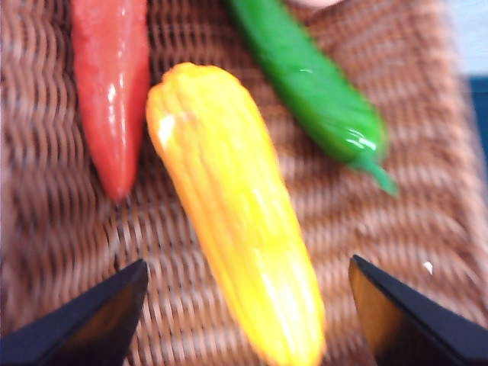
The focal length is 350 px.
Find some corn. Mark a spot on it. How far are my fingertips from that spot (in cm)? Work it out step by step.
Where the fingertips would meet: pixel (252, 266), depth ≈ 12.3 cm
Corn: pixel (237, 229), depth ≈ 13.9 cm
Ahead = object depth - fingertip depth = 13.9 - 12.3 = 1.6 cm
Right of the fingertips ≈ -0.6 cm
Down from the fingertips ≈ -1.1 cm
Total distance = √(ahead² + right² + down²) = √(1.6² + (-0.6)² + (-1.1)²) = 2.0 cm
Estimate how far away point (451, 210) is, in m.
0.16
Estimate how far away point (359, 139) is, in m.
0.17
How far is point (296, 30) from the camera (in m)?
0.18
